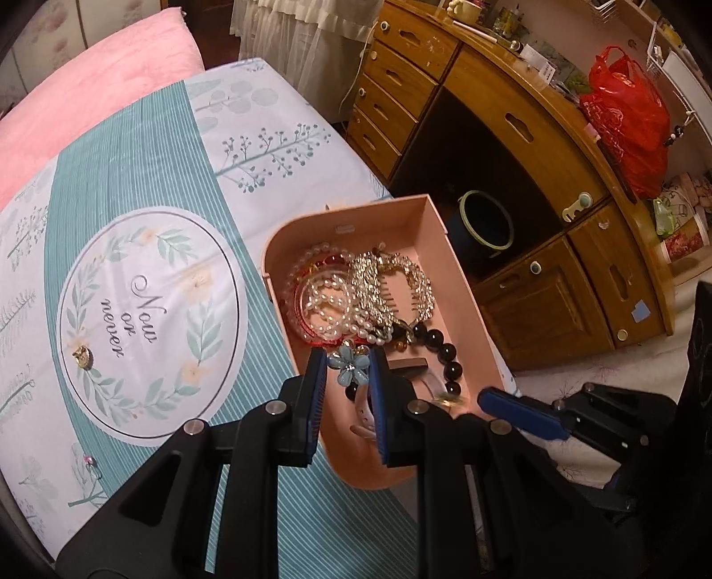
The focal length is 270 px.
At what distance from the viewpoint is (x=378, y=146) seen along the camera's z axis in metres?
0.960

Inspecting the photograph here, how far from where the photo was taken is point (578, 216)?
432mm

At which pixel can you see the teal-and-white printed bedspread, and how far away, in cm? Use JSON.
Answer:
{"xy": [147, 177], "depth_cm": 20.9}

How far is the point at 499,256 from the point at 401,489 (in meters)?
0.928

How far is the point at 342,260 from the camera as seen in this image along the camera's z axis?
0.204 m

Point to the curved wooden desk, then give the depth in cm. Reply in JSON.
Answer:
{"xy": [534, 124], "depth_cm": 43.0}

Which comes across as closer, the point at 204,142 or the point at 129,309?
the point at 129,309

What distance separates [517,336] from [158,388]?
3.012 ft

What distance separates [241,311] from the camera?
0.620 feet

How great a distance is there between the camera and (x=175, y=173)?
0.217 metres

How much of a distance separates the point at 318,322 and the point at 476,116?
668mm

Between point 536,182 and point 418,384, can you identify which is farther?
point 536,182

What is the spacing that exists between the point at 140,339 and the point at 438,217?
9.73 inches

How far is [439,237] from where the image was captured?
197 mm

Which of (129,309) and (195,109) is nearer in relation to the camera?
(129,309)

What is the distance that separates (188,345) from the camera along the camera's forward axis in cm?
17.2

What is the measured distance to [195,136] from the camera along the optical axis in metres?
0.237

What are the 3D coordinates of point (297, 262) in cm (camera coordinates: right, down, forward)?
(-3.8, -1.3, 19.8)

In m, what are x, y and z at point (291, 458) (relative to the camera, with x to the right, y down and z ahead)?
(-0.017, 0.052, 0.066)
